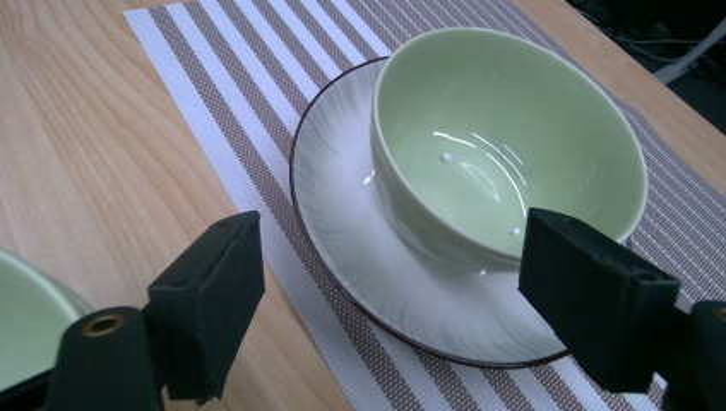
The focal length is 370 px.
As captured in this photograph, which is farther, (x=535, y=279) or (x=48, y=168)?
(x=48, y=168)

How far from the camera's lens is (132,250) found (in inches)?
6.81

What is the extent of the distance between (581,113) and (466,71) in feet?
0.200

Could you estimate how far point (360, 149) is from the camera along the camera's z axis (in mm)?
217

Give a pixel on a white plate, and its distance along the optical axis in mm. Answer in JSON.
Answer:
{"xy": [343, 213], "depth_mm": 194}

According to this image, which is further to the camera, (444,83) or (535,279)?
(444,83)

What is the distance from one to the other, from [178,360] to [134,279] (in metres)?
0.124

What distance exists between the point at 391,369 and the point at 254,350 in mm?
63

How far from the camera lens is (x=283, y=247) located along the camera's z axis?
0.617ft

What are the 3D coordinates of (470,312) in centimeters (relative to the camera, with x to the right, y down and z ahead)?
(5.3, 5.2, 18.3)

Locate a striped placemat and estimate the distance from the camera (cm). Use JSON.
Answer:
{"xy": [249, 112], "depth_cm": 22.3}

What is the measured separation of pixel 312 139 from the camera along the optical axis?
7.55 inches

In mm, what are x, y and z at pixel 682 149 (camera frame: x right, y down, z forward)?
(253, -45, 290)

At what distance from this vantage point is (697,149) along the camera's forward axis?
0.966 ft

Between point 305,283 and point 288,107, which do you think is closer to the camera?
point 305,283

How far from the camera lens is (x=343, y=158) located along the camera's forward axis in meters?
0.208

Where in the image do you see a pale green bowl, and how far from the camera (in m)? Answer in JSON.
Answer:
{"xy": [504, 144], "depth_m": 0.215}

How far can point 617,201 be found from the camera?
0.158 meters

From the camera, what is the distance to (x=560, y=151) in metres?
0.194

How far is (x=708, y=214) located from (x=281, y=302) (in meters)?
0.300
